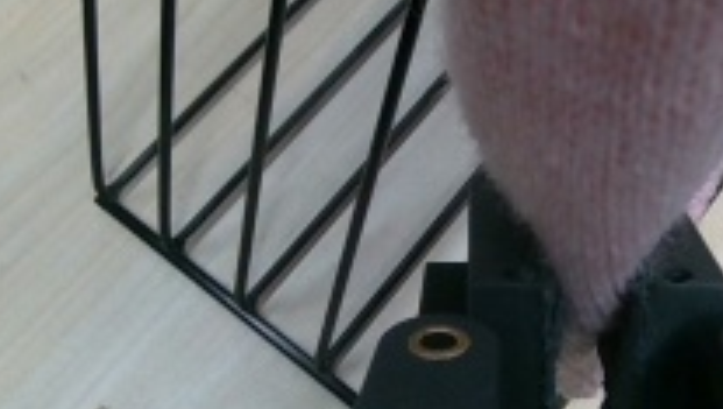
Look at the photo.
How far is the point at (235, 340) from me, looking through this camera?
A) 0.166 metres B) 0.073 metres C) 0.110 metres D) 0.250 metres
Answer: D) 0.250 metres
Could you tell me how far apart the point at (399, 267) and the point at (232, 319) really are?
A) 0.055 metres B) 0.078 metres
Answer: A) 0.055 metres
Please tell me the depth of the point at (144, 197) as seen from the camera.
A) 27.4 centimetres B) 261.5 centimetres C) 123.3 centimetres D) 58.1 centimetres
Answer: A) 27.4 centimetres
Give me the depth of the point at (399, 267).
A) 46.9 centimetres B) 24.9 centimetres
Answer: B) 24.9 centimetres
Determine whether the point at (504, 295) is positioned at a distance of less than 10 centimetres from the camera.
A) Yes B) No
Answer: A) Yes
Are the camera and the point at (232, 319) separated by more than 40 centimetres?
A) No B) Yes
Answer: A) No
